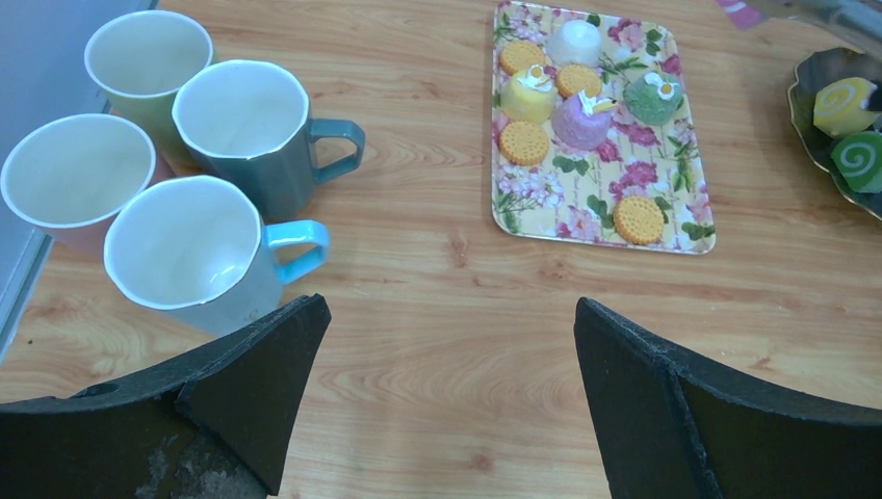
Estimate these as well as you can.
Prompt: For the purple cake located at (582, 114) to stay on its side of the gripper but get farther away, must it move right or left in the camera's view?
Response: right

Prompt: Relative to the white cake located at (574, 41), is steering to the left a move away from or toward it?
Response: away from

